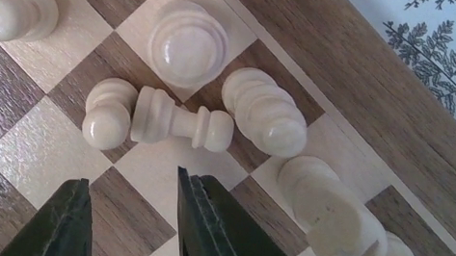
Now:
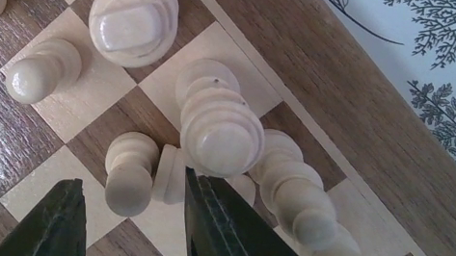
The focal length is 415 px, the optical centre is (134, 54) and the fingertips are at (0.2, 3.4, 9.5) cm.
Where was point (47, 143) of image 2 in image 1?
[29, 95]
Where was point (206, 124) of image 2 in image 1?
[170, 32]
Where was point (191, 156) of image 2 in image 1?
[159, 68]
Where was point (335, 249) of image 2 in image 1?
[314, 177]
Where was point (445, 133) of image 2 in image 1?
[423, 72]
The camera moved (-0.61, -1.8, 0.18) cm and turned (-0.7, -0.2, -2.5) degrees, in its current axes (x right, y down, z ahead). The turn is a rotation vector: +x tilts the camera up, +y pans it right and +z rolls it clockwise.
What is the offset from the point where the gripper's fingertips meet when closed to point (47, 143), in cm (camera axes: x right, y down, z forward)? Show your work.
In image 1: (29, 95)
Lens distortion: small
With the camera's turn undone = (29, 95) rotated by (0.7, 0.2, 2.5) degrees = (29, 85)
Parallax in y = 85 − 143 = -58 px
Pixels from centre = 85 − 54 = 31 px
Depth = (focal length × move down − pixels from centre × move ahead) / parallax = (415 × (-1.8) − 31 × 0.18) / (-58) = (-747 − 5.58) / (-58) = -752.58 / (-58) = 13.0 cm
Right of the camera = (x − centre x) × depth / focal length = (47 − 134) × 13.0 / 415 = -2.7 cm
Down from the camera = (y − centre y) × depth / focal length = (143 − 54) × 13.0 / 415 = 2.8 cm
Offset = (right, down, depth) − fingertips = (-2.7, 2.8, 13.0) − (0.2, 3.4, 9.5) = (-2.9, -0.6, 3.5) cm
Between the fingers? no
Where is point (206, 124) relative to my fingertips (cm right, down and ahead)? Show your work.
In image 1: (170, 32)
Lens distortion: small
With the camera's turn undone = (170, 32) rotated by (0.7, 0.2, 2.5) degrees = (173, 29)
Parallax in y = 29 − 124 = -95 px
Pixels from centre = 29 − 54 = -25 px
Depth = (focal length × move down − pixels from centre × move ahead) / parallax = (415 × (-1.8) − (-25) × 0.18) / (-95) = (-747 − (-4.5)) / (-95) = -742.5 / (-95) = 7.8 cm
Right of the camera = (x − centre x) × depth / focal length = (206 − 134) × 7.8 / 415 = 1.4 cm
Down from the camera = (y − centre y) × depth / focal length = (124 − 54) × 7.8 / 415 = 1.3 cm
Offset = (right, down, depth) − fingertips = (1.4, 1.3, 7.8) − (0.2, 3.4, 9.5) = (1.2, -2.1, -1.7) cm
Between the fingers? no
